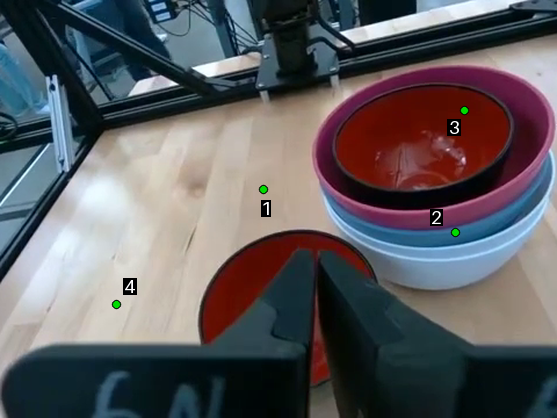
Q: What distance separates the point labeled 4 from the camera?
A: about 0.358 m
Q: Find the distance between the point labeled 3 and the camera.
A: about 0.274 m
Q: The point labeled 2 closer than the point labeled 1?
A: yes
